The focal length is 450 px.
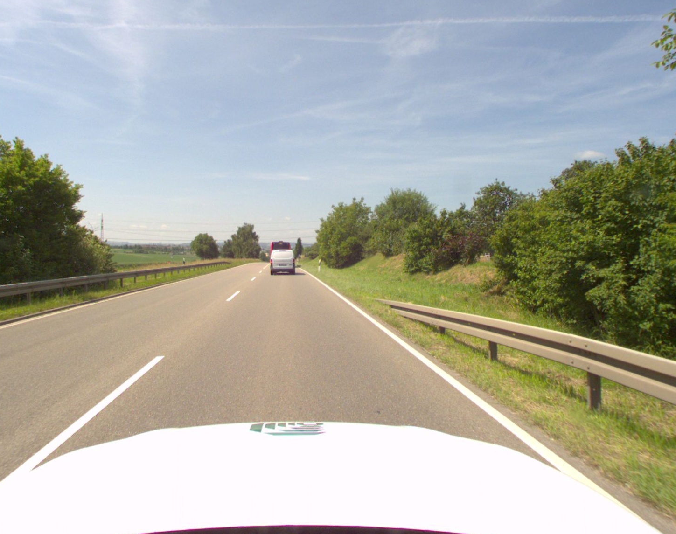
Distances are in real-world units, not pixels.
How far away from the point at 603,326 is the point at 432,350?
13.6ft

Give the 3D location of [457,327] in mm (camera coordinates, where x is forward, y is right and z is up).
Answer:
(7417, 1797, -920)

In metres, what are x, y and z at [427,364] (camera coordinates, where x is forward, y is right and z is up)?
(6.31, 1.13, -1.28)

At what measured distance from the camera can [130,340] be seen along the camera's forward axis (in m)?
7.77

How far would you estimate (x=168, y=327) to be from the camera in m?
9.08

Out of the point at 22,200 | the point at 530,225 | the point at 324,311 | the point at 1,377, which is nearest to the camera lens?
the point at 1,377

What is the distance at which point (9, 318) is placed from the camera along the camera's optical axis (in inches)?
390

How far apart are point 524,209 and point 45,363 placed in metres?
13.0

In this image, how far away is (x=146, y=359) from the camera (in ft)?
20.8

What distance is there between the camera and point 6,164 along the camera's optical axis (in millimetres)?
14379

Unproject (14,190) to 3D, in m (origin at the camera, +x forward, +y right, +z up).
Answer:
(15.69, -12.40, 2.88)

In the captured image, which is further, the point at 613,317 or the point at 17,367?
the point at 613,317

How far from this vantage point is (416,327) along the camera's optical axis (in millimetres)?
8953

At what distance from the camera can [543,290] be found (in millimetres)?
12519

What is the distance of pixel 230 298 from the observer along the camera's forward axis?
50.2ft

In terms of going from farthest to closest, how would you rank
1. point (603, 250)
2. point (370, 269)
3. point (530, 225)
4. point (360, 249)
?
point (360, 249), point (370, 269), point (530, 225), point (603, 250)

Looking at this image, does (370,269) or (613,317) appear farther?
(370,269)

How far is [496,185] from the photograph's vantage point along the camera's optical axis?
4939 cm

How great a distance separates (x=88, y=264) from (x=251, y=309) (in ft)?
45.2

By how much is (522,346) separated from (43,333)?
8.35 meters

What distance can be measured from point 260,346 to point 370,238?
4098 centimetres

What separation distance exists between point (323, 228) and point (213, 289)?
108 feet

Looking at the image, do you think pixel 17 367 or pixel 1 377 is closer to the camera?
pixel 1 377
